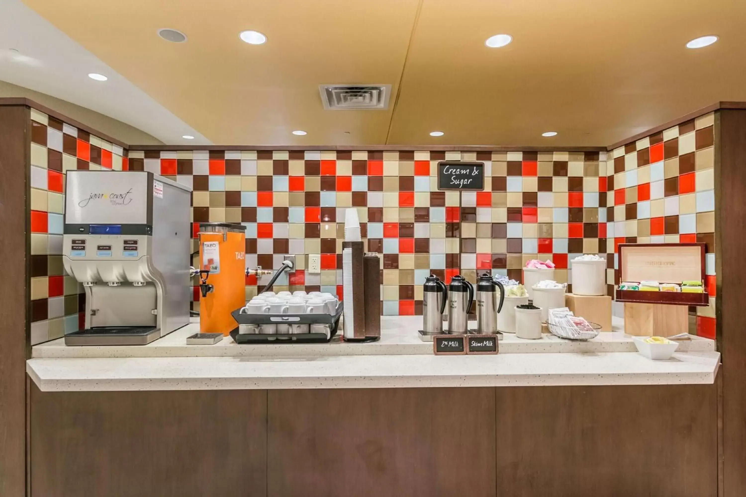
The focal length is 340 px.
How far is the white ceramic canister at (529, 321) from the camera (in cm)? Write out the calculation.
Opposite edges: (528, 309), (528, 339)
Physical size ≈ 13.8 cm
Size in the image = 339 - 309 = 30 px
Distance = focal length × physical size / size in the image = 340 × 13.8 / 30 = 156.4 cm
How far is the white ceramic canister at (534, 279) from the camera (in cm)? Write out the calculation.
Opposite edges: (523, 279), (553, 279)
Physical size ≈ 16.7 cm
Size in the image = 553 - 523 = 30 px
Distance = focal length × physical size / size in the image = 340 × 16.7 / 30 = 189.3 cm
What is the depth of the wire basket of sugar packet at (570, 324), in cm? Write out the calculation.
Opposite edges: (548, 309), (596, 336)
Physical size ≈ 23.7 cm
Size in the image = √((596 - 548)² + (336 - 309)²) = 55 px
Distance = focal length × physical size / size in the image = 340 × 23.7 / 55 = 146.5 cm
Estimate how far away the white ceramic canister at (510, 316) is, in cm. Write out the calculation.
Opposite edges: (517, 296), (503, 332)
Physical size ≈ 19.0 cm
Size in the image = √((517 - 503)² + (332 - 296)²) = 39 px
Distance = focal length × physical size / size in the image = 340 × 19.0 / 39 = 165.6 cm
